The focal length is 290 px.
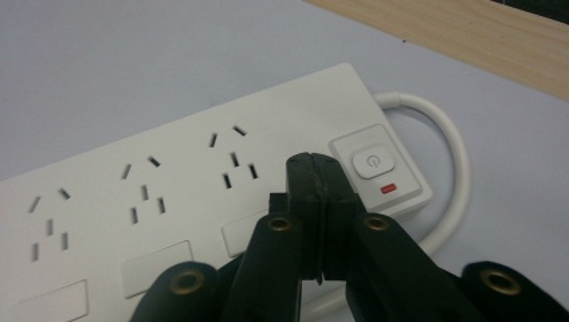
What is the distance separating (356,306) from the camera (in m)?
0.070

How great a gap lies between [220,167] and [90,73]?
14.4 cm

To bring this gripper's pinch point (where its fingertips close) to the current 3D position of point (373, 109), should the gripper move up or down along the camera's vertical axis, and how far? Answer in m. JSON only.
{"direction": "up", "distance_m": 0.032}

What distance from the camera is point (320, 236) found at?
0.253 feet

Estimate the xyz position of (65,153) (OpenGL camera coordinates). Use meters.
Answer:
(-0.134, 0.004, -0.177)

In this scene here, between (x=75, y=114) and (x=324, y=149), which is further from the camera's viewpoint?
(x=75, y=114)

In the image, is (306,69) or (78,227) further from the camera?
(306,69)

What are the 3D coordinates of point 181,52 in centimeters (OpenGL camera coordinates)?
(-7.3, 7.7, -20.8)

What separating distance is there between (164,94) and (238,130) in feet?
0.256

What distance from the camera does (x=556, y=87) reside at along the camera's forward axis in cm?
19.5

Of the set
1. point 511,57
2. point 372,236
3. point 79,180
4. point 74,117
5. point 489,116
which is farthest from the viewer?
point 511,57

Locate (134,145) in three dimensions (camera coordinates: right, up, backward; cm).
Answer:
(-7.5, 0.8, -14.7)

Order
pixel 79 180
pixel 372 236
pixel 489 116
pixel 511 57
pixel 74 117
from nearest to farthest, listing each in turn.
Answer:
pixel 372 236 → pixel 79 180 → pixel 489 116 → pixel 74 117 → pixel 511 57

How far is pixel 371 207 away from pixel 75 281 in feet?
0.414

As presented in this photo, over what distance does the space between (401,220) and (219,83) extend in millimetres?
138

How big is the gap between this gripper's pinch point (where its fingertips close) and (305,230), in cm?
3.8

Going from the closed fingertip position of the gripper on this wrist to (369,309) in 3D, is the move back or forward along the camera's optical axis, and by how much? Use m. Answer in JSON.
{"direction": "back", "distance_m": 0.049}

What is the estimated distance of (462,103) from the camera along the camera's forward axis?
0.171 metres

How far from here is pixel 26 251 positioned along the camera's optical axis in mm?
127

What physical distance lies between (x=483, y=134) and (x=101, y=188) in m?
0.201

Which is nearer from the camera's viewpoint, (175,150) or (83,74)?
(175,150)

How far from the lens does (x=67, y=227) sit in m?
0.130

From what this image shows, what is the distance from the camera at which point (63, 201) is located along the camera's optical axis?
13.6cm

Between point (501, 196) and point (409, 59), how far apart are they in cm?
9.9

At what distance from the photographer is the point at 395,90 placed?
18.0 centimetres

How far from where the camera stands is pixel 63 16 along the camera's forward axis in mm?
237

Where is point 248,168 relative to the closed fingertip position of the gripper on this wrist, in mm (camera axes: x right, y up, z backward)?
(-25, 3, -24)
